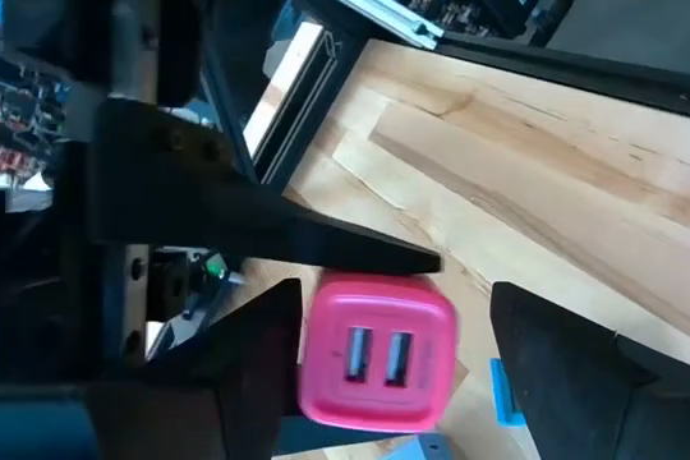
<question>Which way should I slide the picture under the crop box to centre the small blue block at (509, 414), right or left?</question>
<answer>left</answer>
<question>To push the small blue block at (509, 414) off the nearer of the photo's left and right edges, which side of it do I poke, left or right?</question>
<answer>left</answer>
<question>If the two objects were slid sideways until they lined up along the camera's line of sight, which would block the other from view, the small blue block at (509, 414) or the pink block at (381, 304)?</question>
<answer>the pink block</answer>
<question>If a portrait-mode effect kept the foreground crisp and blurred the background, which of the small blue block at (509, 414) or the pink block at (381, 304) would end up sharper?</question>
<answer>the pink block</answer>
